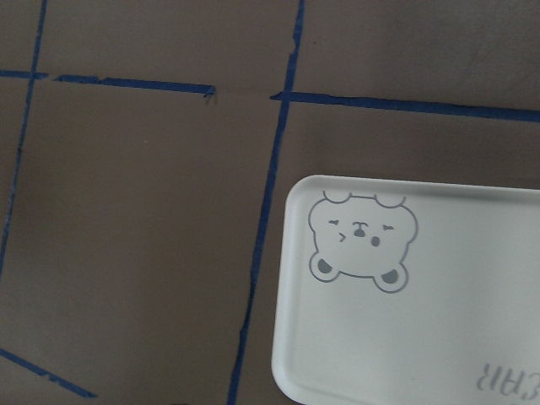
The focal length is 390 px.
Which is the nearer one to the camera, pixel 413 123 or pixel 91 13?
pixel 413 123

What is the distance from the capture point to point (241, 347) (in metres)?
0.42

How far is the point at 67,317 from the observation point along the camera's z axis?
0.51 metres

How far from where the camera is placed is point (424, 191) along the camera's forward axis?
0.35m

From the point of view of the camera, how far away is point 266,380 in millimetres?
404

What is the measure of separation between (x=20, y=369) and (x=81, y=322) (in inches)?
5.27

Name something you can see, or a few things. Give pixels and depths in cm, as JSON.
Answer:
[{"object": "tray", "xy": [472, 338], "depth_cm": 33.6}]

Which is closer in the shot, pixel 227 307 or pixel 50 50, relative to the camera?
pixel 227 307

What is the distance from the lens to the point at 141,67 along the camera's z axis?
0.49m

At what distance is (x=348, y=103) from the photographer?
1.273 ft

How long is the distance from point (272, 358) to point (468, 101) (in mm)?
308

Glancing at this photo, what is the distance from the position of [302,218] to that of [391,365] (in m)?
0.16

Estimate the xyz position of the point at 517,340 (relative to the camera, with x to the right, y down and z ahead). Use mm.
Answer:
(205, 116, 323)

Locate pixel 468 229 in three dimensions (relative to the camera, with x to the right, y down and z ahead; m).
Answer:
(0.173, 0.025, 0.341)

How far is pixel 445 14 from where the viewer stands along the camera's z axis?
360mm

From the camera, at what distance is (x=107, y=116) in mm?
502

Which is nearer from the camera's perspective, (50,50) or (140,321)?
(140,321)

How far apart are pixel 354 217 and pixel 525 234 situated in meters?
0.14
